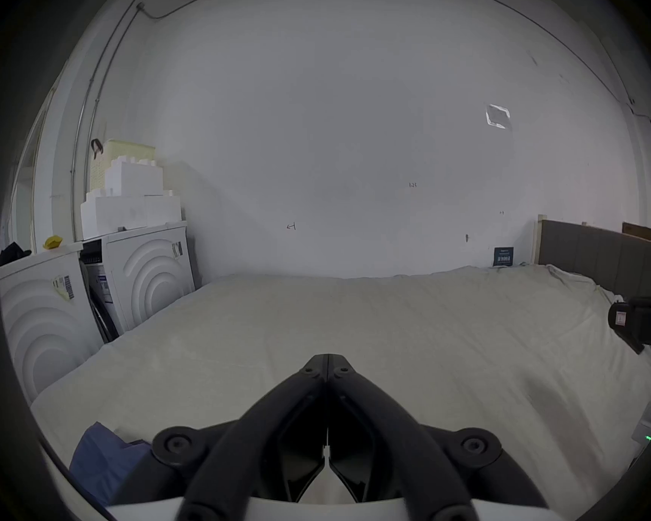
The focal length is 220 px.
> The spot at (270, 154) or the spot at (147, 211): which one is nearer the camera?
The spot at (147, 211).
> I want to know how far the spot at (382, 287) is from the camera.
87.9 cm.
> between the spot at (454, 252) and the spot at (376, 350) which is further from camera
The spot at (454, 252).
> What's the depth of the spot at (396, 105) in this frame?
91.2 cm.
> Estimate how far from the lens the spot at (166, 225) is.
85.8 cm.
